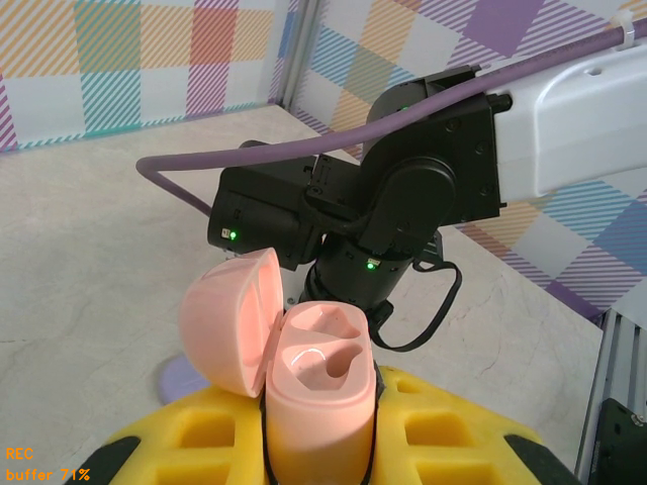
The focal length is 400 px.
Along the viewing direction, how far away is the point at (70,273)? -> Around 39.1cm.
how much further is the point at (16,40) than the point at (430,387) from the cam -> Around 37.7cm.
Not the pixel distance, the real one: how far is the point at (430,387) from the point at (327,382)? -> Around 2.0cm.
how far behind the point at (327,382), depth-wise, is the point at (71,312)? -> Around 28.6cm.
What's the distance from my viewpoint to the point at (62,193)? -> Around 46.5cm.
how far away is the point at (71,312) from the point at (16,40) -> Around 33.4cm.
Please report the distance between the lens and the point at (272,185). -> Around 22.2cm.
